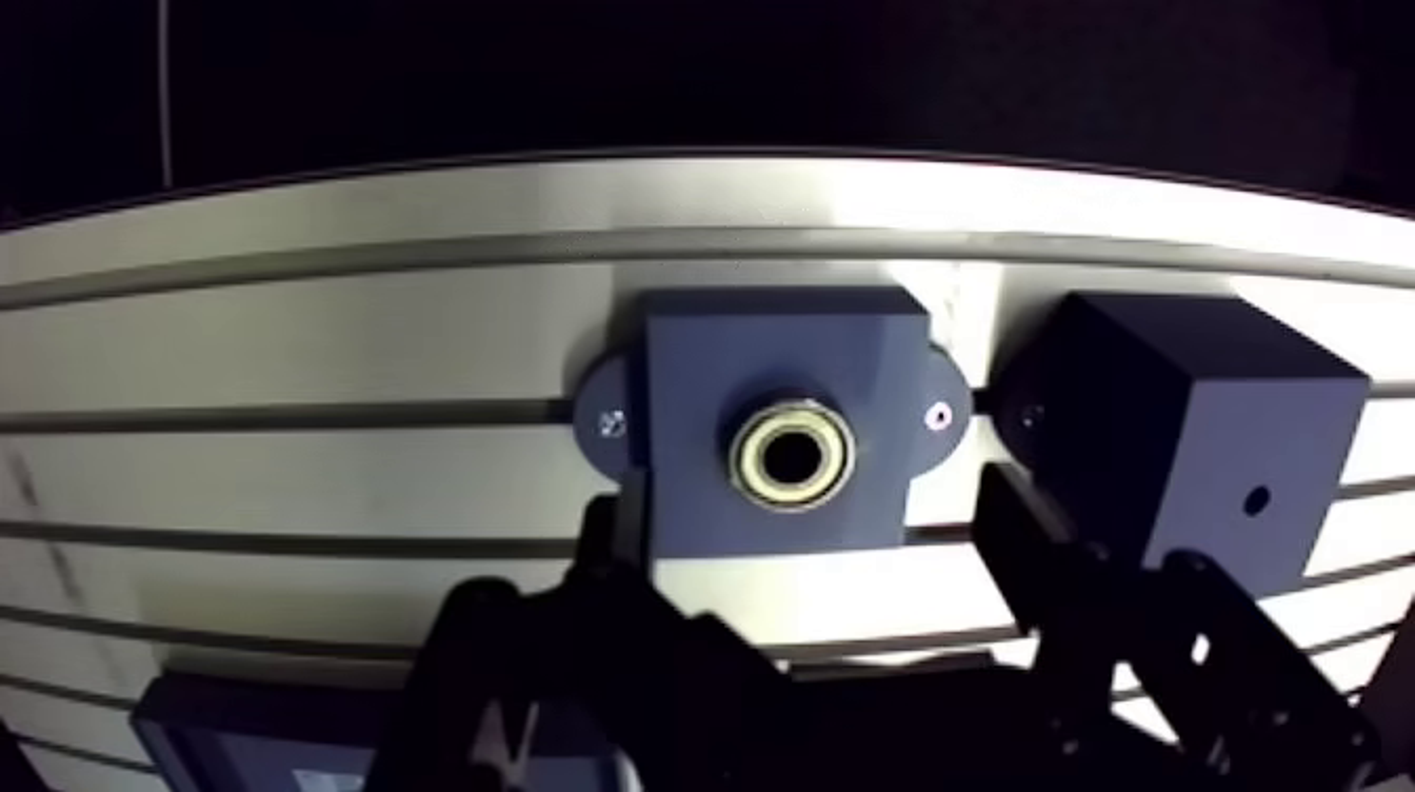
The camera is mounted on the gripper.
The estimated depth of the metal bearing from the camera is 21.8 cm.
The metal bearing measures 3.4 cm across.
